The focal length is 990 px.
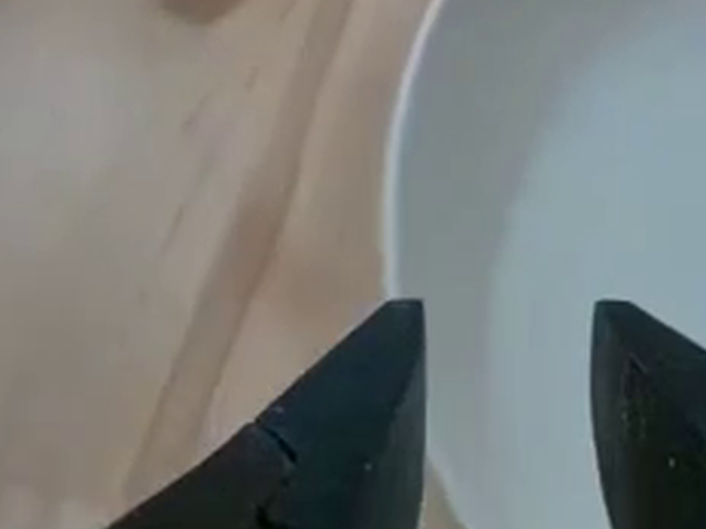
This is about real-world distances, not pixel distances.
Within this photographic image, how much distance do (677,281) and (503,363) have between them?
5.5 centimetres

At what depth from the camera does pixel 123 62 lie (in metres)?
0.20

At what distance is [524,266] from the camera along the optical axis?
0.23 meters

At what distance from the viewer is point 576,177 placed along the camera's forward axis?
0.23 metres

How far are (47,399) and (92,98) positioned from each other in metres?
0.06

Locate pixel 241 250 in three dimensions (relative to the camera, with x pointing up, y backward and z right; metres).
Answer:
(0.003, -0.201, -0.022)

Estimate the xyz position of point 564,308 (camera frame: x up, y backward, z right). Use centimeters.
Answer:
(-1.0, -22.9, 5.0)

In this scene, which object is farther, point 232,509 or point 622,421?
point 622,421

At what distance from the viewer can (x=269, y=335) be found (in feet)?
0.66

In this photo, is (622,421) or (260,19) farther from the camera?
(260,19)

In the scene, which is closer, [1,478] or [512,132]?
[1,478]

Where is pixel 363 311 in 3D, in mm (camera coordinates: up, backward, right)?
(-10, -210, 3)

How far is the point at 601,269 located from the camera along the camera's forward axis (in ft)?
0.77

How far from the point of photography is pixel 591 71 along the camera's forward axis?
239mm

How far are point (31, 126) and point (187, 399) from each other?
2.34 inches

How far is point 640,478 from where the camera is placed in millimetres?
87

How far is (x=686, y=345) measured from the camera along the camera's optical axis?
9.1 cm

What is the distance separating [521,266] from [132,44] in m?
0.10

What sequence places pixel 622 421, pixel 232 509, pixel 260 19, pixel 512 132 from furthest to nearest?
pixel 512 132, pixel 260 19, pixel 622 421, pixel 232 509

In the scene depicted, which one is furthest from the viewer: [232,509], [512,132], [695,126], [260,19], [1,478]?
[695,126]

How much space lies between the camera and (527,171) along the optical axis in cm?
22.8

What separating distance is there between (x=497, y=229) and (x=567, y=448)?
5.2cm

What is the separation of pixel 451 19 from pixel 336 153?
3.8cm
